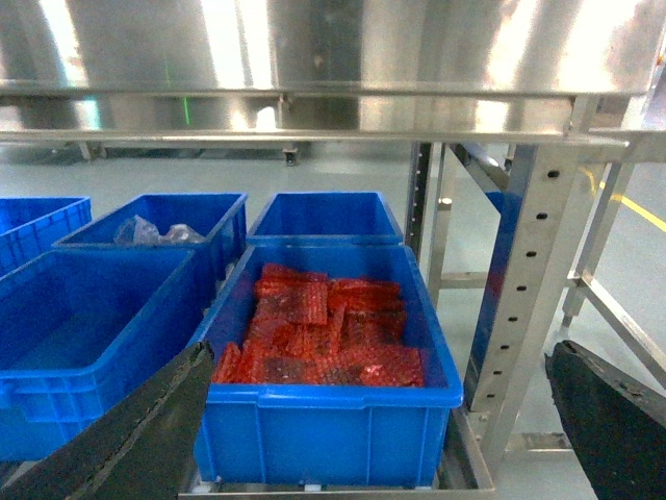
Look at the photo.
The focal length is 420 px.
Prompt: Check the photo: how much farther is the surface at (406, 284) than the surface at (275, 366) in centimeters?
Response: 21.4 cm, approximately.

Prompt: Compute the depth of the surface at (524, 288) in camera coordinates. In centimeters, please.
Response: I'd say 51.2 cm.

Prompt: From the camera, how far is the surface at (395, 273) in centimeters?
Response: About 91.1 cm from the camera.

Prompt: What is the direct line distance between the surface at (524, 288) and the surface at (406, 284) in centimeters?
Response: Close to 33.1 cm.

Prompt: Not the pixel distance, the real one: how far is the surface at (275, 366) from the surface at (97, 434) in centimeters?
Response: I get 56.4 cm.

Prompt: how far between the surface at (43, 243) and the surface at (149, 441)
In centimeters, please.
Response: Looks like 130.0 cm.

